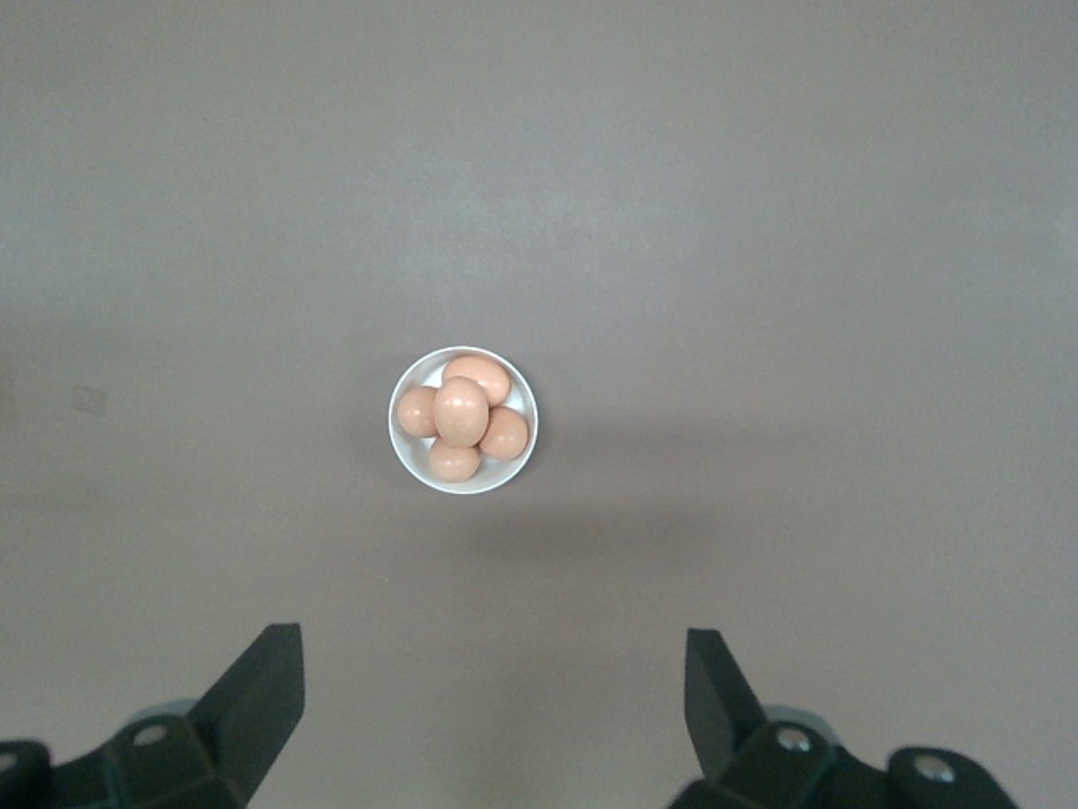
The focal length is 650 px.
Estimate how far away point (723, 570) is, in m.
0.581
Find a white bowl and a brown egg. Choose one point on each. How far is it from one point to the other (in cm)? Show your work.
White bowl: at (413, 450), depth ~ 53.5 cm
Brown egg: at (502, 442), depth ~ 51.5 cm
Gap in the image plane ~ 7.5 cm
Depth gap = 53.5 - 51.5 = 2.0 cm
Total distance = sqrt(gap in the image plane**2 + depth gap**2) = sqrt(7.5**2 + 2.0**2) = 7.8 cm
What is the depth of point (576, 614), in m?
0.587
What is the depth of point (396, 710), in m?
0.601
